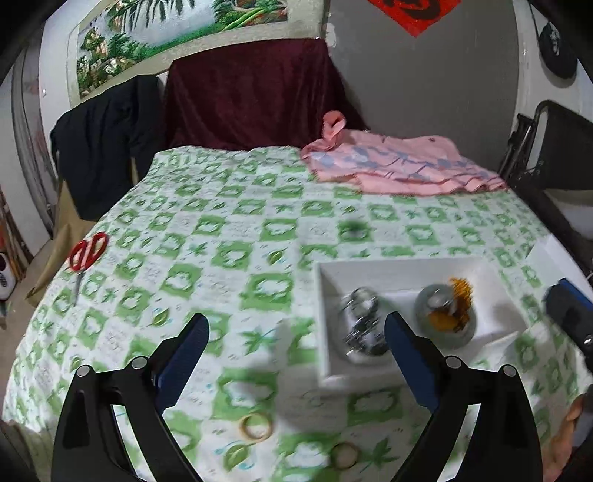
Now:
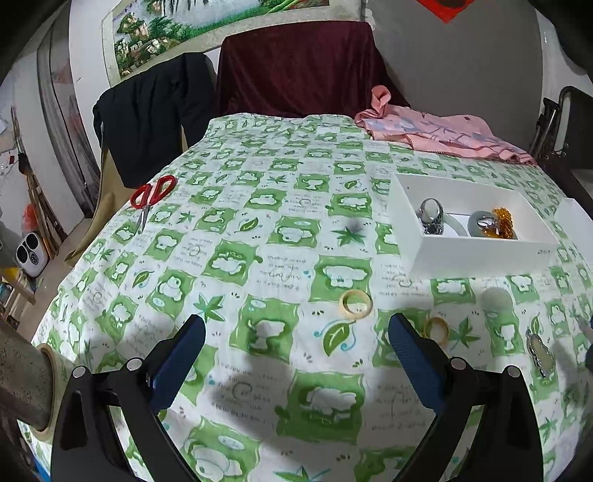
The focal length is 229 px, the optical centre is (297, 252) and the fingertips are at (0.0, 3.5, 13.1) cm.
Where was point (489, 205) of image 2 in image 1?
[445, 275]
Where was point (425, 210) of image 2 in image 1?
[356, 303]
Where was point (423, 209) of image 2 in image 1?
[354, 300]
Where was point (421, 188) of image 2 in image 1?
[353, 273]
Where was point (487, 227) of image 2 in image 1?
[440, 309]
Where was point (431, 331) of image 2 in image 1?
[338, 455]
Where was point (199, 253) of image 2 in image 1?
[117, 347]
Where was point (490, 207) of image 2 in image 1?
[447, 277]
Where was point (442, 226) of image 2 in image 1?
[377, 318]
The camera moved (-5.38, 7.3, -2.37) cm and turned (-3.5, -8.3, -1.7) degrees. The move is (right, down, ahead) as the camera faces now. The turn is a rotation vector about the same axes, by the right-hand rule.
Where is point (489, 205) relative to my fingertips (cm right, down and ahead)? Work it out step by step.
Same point in image 1: (445, 275)
Lens distortion: too large to triangulate
Estimated depth ≈ 19.4 cm
Right of the camera ≈ 22.6 cm
Down from the camera ≈ -5.5 cm
From the fingertips = (right, down, depth) - fingertips = (22.6, -5.5, 19.4) - (0.0, 3.5, 13.1) = (22.6, -9.0, 6.3) cm
Between the fingers? no
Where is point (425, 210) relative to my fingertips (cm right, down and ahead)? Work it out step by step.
Same point in image 1: (356, 303)
Lens distortion: too large to triangulate
Estimated depth ≈ 21.0 cm
Right of the camera ≈ 13.5 cm
Down from the camera ≈ -4.4 cm
From the fingertips = (right, down, depth) - fingertips = (13.5, -4.4, 21.0) - (0.0, 3.5, 13.1) = (13.5, -7.9, 7.9) cm
Between the fingers? no
